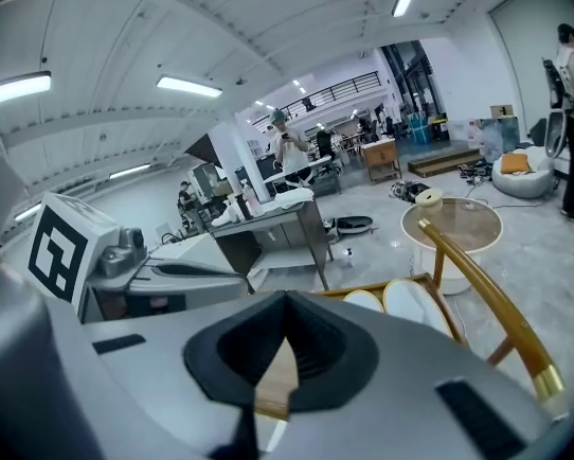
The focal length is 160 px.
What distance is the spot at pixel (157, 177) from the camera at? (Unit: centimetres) I'd estimate 386 centimetres.
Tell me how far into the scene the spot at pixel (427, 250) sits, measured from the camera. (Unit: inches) 25 inches or so.
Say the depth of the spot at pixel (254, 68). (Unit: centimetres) Around 196 centimetres.
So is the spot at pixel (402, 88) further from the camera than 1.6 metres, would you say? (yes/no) yes
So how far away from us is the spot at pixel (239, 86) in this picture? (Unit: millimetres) Somewhere near 2375 millimetres.
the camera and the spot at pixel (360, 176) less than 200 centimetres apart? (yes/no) no
